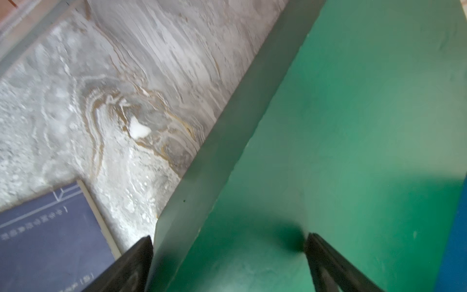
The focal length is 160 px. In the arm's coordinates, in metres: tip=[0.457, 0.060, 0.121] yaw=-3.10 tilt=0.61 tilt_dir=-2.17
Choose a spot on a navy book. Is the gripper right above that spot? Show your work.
Navy book: at (59, 247)
Going straight down, the gripper lands at: (229, 241)
Error right in the image ~ -0.119 m
Error up in the image ~ -0.028 m
Image right, in the arm's axes = (cos(yaw), sin(yaw)) = (cos(-3.10), sin(-3.10)) = (-0.999, -0.042)
Image up, in the arm's axes = (-sin(yaw), cos(yaw)) = (0.042, -0.999)
Move = error right * image right + error up * image up = -0.119 * (-0.999, -0.042) + (-0.028) * (0.042, -0.999) = (0.118, 0.033) m
Target = tip + move = (0.457, 0.060) + (0.118, 0.033) = (0.575, 0.093) m
Length of the move = sqrt(0.118**2 + 0.033**2) = 0.123 m
Lined up (within 0.02 m)? 0.123 >= 0.02, so no
